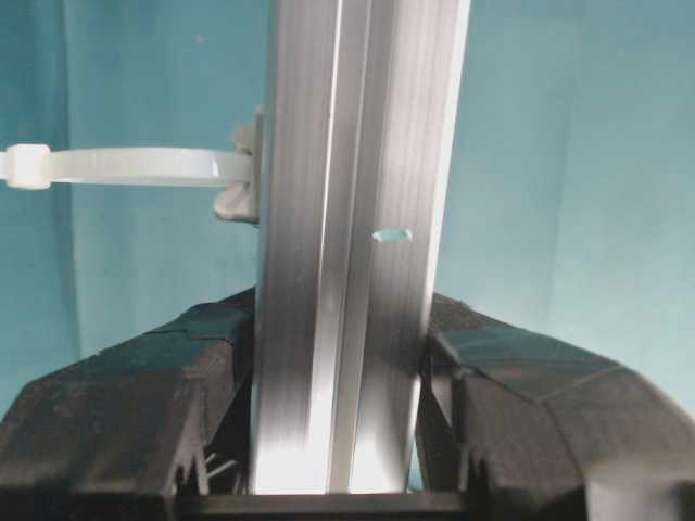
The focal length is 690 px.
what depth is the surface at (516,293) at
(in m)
0.483
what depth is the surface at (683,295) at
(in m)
0.474
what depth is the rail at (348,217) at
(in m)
0.116
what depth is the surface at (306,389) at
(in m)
0.120
